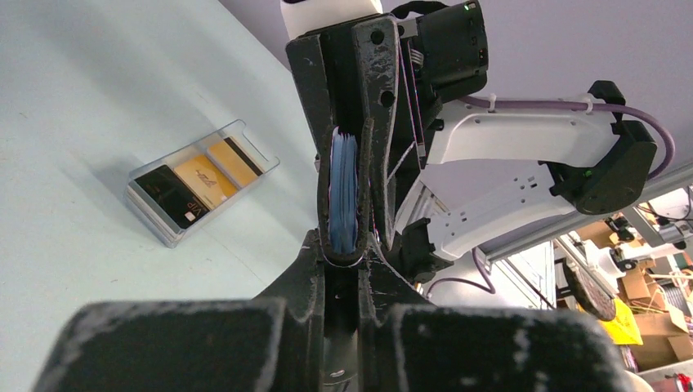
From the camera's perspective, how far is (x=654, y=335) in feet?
10.00

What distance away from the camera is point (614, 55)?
588 mm

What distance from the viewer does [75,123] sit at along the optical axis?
452 millimetres

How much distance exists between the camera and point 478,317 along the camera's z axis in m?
0.03

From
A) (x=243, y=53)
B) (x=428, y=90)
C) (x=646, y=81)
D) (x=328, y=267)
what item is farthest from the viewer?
(x=243, y=53)

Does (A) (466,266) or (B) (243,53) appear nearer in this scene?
(B) (243,53)

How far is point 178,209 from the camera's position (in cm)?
43.2

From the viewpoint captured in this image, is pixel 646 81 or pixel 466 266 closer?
pixel 646 81

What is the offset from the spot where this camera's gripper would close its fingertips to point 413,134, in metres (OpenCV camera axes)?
(0.042, -0.058, 0.073)

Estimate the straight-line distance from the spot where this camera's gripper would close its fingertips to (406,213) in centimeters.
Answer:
65.4

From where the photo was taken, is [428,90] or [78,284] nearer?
[428,90]

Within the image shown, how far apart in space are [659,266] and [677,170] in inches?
156.91

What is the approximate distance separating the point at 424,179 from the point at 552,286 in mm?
547

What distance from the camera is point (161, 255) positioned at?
1.444 feet

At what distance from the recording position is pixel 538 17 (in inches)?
23.57

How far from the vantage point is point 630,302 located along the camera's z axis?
10.797 ft

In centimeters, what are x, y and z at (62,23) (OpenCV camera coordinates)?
(-41.8, -25.3, 50.8)

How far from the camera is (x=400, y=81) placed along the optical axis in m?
0.20

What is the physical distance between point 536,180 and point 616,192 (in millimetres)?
84

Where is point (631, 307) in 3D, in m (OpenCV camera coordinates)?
(2.646, 1.042, 3.262)

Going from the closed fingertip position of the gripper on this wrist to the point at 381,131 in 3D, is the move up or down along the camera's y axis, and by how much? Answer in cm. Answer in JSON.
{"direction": "up", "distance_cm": 5.4}

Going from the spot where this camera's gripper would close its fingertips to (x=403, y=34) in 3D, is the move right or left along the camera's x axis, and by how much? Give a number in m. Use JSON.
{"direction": "right", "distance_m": 0.033}

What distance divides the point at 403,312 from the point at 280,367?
0.56 inches

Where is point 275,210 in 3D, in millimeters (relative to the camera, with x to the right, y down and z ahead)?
(-121, 23, 583)

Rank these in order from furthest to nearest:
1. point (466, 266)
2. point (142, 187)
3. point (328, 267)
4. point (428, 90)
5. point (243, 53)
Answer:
point (466, 266), point (243, 53), point (142, 187), point (428, 90), point (328, 267)

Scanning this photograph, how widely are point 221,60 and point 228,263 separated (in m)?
0.41
